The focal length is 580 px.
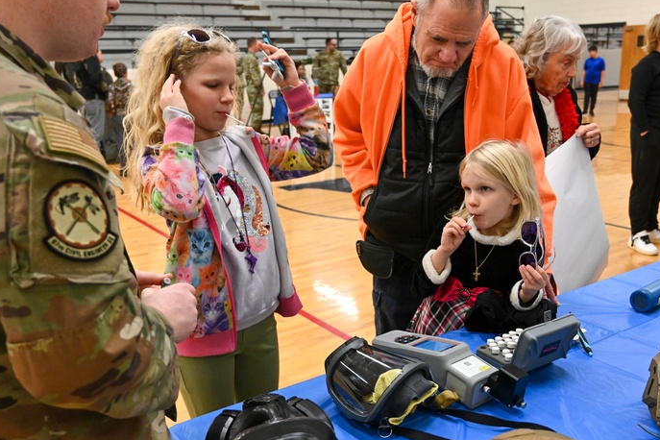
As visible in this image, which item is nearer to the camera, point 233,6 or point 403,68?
point 403,68

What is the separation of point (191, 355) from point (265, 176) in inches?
22.0

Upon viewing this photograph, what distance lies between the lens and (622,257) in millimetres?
4171

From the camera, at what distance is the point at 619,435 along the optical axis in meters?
1.29

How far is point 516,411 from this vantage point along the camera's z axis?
4.55ft

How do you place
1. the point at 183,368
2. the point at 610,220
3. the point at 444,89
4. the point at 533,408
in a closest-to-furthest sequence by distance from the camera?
the point at 533,408 → the point at 183,368 → the point at 444,89 → the point at 610,220

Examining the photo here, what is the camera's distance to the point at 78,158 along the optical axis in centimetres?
64

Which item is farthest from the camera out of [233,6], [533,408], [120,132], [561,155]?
[233,6]

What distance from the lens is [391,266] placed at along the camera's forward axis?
2059 millimetres

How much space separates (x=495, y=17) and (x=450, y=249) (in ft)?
57.6

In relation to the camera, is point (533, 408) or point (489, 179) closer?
point (533, 408)

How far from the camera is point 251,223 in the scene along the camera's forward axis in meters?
1.67

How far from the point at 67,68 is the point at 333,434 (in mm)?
7396

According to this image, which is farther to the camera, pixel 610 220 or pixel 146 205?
pixel 610 220

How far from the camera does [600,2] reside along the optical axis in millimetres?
15815

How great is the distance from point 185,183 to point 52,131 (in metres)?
0.75

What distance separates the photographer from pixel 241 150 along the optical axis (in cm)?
171

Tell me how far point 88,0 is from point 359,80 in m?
1.41

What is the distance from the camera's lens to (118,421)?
0.81m

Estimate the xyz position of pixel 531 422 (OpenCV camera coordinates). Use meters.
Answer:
(0.47, 0.47, 1.33)

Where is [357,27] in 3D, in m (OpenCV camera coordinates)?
(0.77, -5.29, 16.00)

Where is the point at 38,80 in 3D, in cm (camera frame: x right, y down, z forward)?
(-35, -17, 70)

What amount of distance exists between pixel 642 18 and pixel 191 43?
1640 cm
